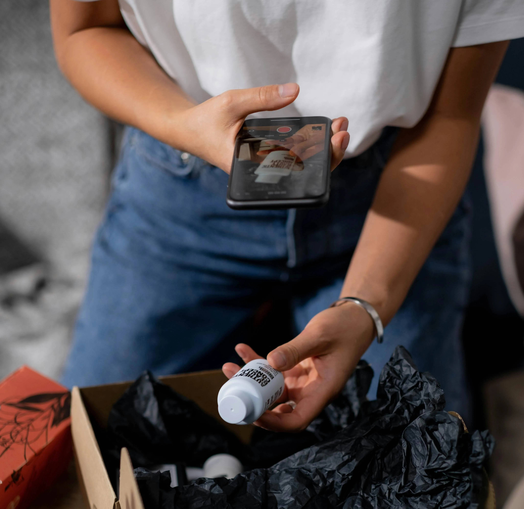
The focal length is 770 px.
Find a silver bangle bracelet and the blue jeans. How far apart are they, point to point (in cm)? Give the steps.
Silver bangle bracelet: at (369, 312), depth ≈ 65.2 cm
Blue jeans: at (238, 266), depth ≈ 77.6 cm
Gap in the image plane ≈ 12.1 cm
Depth gap = 77.6 - 65.2 = 12.4 cm
Total distance = √(gap in the image plane² + depth gap²) = √(12.1² + 12.4²) = 17.3 cm
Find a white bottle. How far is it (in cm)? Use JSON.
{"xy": [250, 392], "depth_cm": 53.7}
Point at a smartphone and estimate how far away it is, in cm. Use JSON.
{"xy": [281, 164], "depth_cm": 55.5}
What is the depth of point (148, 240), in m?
0.787
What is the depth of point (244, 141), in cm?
57.1
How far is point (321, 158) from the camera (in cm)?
54.9
